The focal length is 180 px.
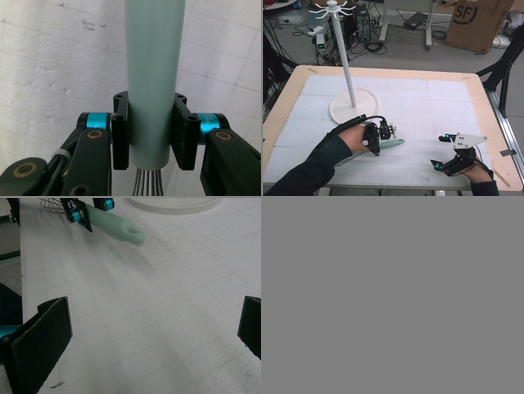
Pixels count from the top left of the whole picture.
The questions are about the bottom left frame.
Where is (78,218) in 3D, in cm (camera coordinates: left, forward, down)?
(6.8, 23.5, -10.2)

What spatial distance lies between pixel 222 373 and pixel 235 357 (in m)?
0.020

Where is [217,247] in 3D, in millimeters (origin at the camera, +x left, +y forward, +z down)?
(-124, 247, -69)

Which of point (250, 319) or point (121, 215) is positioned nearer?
point (250, 319)

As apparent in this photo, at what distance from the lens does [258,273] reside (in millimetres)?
208

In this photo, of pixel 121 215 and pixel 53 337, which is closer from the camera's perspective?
pixel 53 337

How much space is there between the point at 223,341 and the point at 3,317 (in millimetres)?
315

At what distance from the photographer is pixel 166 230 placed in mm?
284

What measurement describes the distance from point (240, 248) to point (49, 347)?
26.5cm

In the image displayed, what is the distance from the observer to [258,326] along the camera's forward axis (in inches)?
2.96

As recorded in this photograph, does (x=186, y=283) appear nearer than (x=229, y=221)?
Yes

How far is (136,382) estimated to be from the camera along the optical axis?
13.9 cm

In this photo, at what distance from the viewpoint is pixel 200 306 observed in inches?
7.18

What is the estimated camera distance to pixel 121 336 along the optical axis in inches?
6.53

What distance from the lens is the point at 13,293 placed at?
33.9cm

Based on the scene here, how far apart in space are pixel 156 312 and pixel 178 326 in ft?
0.087

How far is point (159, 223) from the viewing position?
0.993ft

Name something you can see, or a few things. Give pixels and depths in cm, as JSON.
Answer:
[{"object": "whisk", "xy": [115, 225], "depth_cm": 19.8}]
